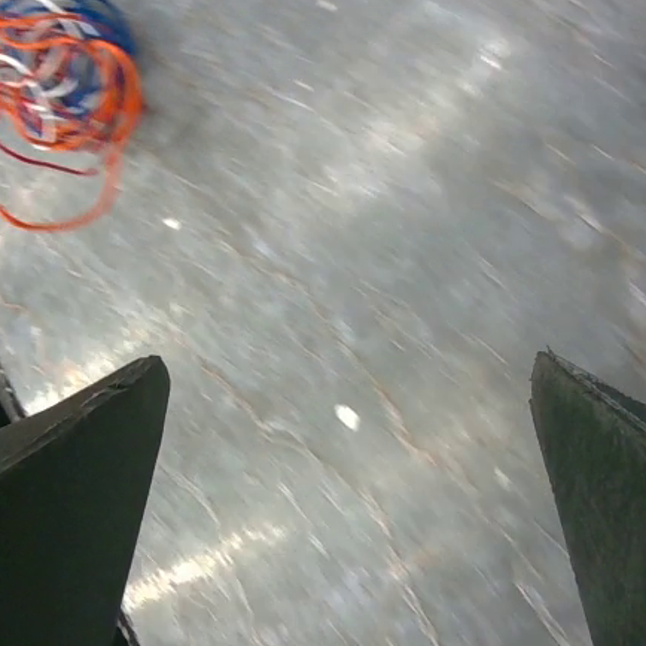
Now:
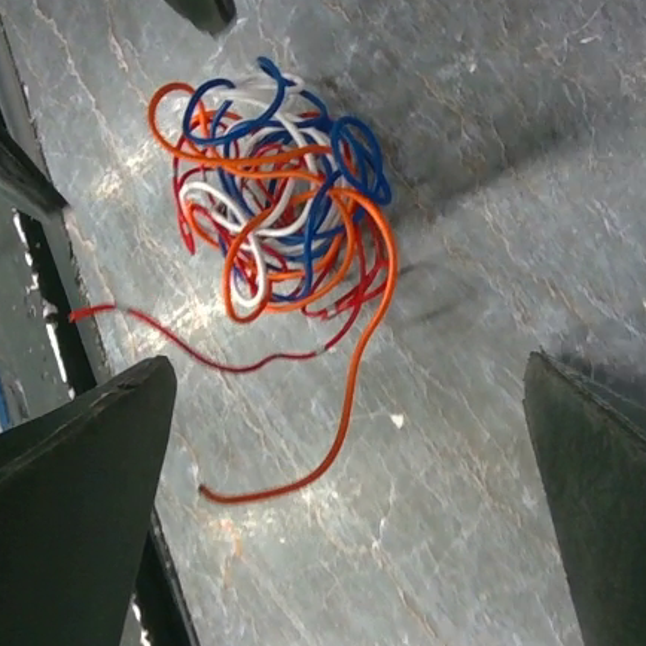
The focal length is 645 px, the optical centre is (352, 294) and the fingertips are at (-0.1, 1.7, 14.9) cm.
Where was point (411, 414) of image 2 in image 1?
[180, 215]
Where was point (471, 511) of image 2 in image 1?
[229, 271]
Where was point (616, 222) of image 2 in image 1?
[276, 36]
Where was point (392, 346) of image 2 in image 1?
[157, 168]
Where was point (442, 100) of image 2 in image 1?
out of view
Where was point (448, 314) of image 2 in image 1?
[190, 131]
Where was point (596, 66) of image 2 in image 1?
out of view
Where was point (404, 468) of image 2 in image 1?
[181, 258]
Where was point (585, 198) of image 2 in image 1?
[256, 25]
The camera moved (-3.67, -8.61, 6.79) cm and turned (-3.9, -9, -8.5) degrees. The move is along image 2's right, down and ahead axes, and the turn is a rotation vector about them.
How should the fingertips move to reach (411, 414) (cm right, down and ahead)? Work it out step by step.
Match in image 1: (180, 215)
Lens distortion: small
Corrected for the turn = (180, 215) rotated by (3.9, 9, 8.5) degrees = (300, 156)
Disparity in y = 156 - 414 = -258 px
Pixels from centre = 156 - 294 = -138 px
Depth = (focal length * move down - pixels from centre * move ahead) / disparity = (645 * (-8.61) - (-138) * 6.79) / (-258) = (-5553.45 - (-937.02)) / (-258) = -4616.43 / (-258) = 17.9 cm
Right of the camera = (x - centre x) * depth / focal length = (411 - 352) * 17.9 / 645 = 1.6 cm
Down from the camera = (y - centre y) * depth / focal length = (414 - 294) * 17.9 / 645 = 3.3 cm
Offset = (right, down, depth) - fingertips = (1.6, 3.3, 17.9) - (-0.1, 1.7, 14.9) = (1.7, 1.6, 3.0) cm
Is that point where the fingertips would close? no
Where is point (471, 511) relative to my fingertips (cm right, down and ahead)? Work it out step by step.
Match in image 1: (229, 271)
Lens distortion: small
Corrected for the turn = (229, 271) rotated by (3.9, 9, 8.5) degrees = (339, 217)
Disparity in y = 217 - 511 = -294 px
Pixels from centre = 217 - 294 = -77 px
Depth = (focal length * move down - pixels from centre * move ahead) / disparity = (645 * (-8.61) - (-77) * 6.79) / (-294) = (-5553.45 - (-522.83)) / (-294) = -5030.62 / (-294) = 17.1 cm
Right of the camera = (x - centre x) * depth / focal length = (471 - 352) * 17.1 / 645 = 3.2 cm
Down from the camera = (y - centre y) * depth / focal length = (511 - 294) * 17.1 / 645 = 5.8 cm
Offset = (right, down, depth) - fingertips = (3.2, 5.8, 17.1) - (-0.1, 1.7, 14.9) = (3.3, 4.1, 2.2) cm
Is that point where the fingertips would close? no
